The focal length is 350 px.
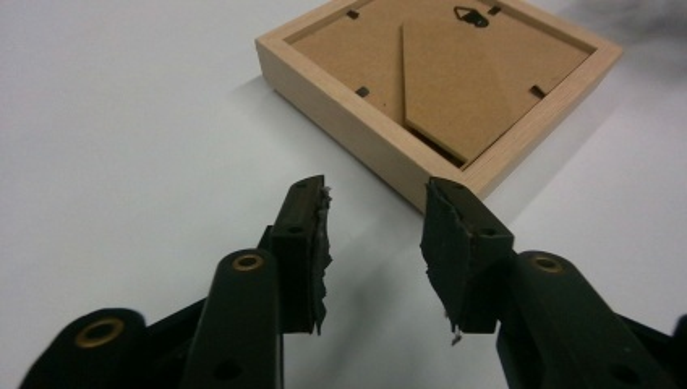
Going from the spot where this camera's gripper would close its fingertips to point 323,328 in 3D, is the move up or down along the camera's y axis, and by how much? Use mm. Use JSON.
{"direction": "down", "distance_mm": 40}

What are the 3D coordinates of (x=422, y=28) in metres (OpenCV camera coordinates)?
(0.038, -0.082, 0.172)

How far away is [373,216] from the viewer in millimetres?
150

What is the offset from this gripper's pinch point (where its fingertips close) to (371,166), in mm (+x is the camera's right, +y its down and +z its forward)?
(3, -20, 41)

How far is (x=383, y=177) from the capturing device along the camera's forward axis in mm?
153

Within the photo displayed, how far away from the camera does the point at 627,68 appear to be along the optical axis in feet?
0.664

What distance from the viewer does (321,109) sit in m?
0.157

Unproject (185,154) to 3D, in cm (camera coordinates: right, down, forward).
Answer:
(-7.5, -1.9, 16.7)

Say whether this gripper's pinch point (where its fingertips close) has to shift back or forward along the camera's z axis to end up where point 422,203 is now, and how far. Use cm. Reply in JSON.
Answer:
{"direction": "forward", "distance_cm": 2.8}

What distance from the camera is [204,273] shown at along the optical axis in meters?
0.136

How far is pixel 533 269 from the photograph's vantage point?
2.68 inches

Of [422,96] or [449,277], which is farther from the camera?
[422,96]

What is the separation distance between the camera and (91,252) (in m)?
0.141

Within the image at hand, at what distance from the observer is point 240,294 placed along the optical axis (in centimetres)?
6.3

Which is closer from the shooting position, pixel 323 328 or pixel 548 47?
pixel 323 328

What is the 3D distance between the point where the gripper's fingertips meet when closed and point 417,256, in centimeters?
3.7

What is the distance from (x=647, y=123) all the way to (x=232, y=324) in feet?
0.725

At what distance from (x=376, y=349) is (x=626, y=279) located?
3.99 inches

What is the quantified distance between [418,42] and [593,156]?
100mm

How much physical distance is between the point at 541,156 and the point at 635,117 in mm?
63

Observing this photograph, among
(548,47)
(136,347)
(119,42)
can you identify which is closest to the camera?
(136,347)

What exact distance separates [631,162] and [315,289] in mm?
171

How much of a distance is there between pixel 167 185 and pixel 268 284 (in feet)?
0.377

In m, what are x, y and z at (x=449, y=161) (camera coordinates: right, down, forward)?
(0.041, -0.013, 0.135)

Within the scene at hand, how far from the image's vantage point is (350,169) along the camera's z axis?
0.535 ft

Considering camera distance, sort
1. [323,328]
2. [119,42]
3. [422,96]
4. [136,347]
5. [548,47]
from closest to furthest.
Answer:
1. [136,347]
2. [323,328]
3. [422,96]
4. [548,47]
5. [119,42]

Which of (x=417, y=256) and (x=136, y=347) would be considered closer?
(x=136, y=347)
